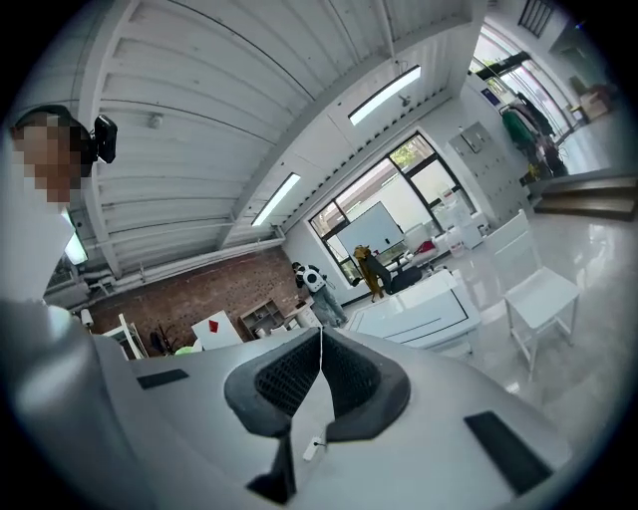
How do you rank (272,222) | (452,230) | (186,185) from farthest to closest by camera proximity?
(272,222) > (452,230) > (186,185)

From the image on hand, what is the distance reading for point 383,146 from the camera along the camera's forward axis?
2.622 m

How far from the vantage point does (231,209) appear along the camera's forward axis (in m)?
2.213

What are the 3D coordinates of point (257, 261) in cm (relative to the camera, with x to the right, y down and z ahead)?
(-153.1, 16.9, 353.4)

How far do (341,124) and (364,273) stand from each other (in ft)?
7.510

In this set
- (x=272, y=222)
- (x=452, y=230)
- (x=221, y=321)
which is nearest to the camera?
(x=221, y=321)

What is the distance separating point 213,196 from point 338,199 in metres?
2.761

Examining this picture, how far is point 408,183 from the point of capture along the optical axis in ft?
9.221

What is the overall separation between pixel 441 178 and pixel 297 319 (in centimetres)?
426.5

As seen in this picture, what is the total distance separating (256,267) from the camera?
3421 mm

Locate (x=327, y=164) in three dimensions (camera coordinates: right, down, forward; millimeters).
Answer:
(140, -1744, 2674)

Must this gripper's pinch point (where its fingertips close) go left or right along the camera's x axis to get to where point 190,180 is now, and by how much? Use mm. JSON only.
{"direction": "left", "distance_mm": 1436}

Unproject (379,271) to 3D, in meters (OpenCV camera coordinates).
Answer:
(0.838, 0.240, 2.054)

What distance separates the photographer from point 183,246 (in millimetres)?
2104

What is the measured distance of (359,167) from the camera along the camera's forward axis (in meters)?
2.952

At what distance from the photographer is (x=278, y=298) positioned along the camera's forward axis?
11.215 ft

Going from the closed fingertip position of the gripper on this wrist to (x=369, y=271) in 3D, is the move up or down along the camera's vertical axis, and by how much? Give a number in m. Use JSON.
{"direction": "down", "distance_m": 0.199}

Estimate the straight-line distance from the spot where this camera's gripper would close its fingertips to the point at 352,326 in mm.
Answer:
1038

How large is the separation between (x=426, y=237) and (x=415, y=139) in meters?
2.252

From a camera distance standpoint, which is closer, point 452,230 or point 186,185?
point 186,185

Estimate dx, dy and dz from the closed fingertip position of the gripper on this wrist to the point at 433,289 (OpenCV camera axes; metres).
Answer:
(0.677, 0.154, 0.657)

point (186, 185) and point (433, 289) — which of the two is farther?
point (186, 185)

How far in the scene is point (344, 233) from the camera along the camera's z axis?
312.6 cm

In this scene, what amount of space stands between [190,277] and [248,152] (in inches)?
90.52

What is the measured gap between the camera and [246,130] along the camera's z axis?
3.984 ft

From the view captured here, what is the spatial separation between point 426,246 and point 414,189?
1394 mm

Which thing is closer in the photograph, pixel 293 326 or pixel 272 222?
pixel 293 326
